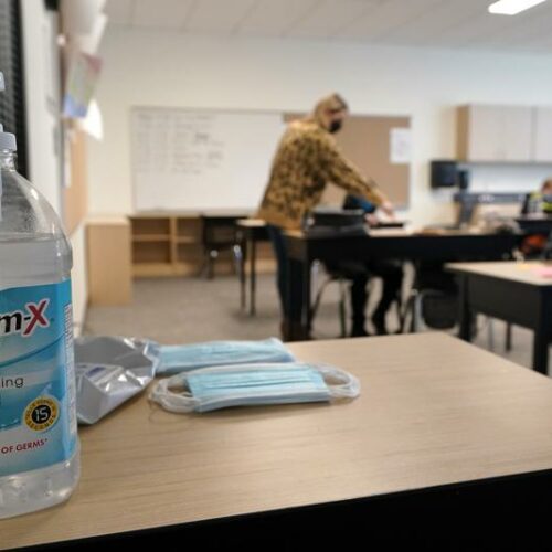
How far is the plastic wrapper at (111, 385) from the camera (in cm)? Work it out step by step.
Endpoints: (92, 336), (92, 424)
Actual size: about 12.0 cm
Size in the image = 424 - 336 = 88 px
Focal length: about 600 px
Distance = focal length * actual size / size in the image = 600 * 12.0 / 88 = 81.8 cm
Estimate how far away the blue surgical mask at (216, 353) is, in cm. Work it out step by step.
Endpoints: (157, 360), (288, 349)
Actual size: about 20.3 cm
Size in the image = sqrt((288 - 157)^2 + (360 - 349)^2) = 131 px
Distance = focal length * actual size / size in the image = 600 * 20.3 / 131 = 93.0 cm
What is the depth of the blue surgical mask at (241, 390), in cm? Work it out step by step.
Endpoints: (150, 395), (357, 378)
Actual size: about 27.2 cm
Size in the image = sqrt((357 - 150)^2 + (395 - 378)^2) = 208 px
Distance = focal length * actual size / size in the image = 600 * 27.2 / 208 = 78.5 cm
